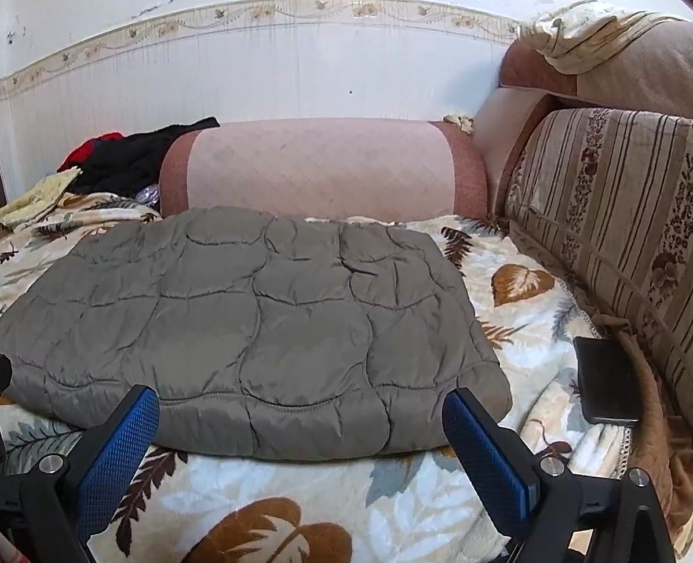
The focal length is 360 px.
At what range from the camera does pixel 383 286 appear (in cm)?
35.5

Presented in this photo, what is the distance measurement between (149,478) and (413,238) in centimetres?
40.3

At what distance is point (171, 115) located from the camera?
945 mm

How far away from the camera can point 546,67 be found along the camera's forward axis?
25.90 inches

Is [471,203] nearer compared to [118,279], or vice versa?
[118,279]

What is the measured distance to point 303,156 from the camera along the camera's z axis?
0.78 meters

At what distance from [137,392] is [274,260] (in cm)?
27.8

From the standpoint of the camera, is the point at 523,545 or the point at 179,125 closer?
the point at 523,545

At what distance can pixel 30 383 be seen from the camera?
0.728 ft

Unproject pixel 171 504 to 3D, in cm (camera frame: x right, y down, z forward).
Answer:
(-13.5, 18.1, 21.9)

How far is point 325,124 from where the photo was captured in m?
0.85

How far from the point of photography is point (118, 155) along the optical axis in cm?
83.9

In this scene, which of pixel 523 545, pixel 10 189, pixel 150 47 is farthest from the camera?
pixel 10 189

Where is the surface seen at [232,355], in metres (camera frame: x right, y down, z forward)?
(-0.087, 0.057, 0.261)

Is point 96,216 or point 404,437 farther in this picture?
point 96,216

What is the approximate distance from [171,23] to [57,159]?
2.202ft

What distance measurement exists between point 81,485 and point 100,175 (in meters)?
1.07

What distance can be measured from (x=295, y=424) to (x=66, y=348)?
0.736 ft

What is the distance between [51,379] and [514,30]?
1371 mm

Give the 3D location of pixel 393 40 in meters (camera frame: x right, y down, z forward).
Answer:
(0.162, -0.715, 0.883)

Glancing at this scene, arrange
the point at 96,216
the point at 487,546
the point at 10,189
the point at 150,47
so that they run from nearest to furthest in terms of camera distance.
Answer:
the point at 487,546 < the point at 96,216 < the point at 150,47 < the point at 10,189

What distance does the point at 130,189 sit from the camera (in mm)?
812

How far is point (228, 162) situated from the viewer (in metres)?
0.77
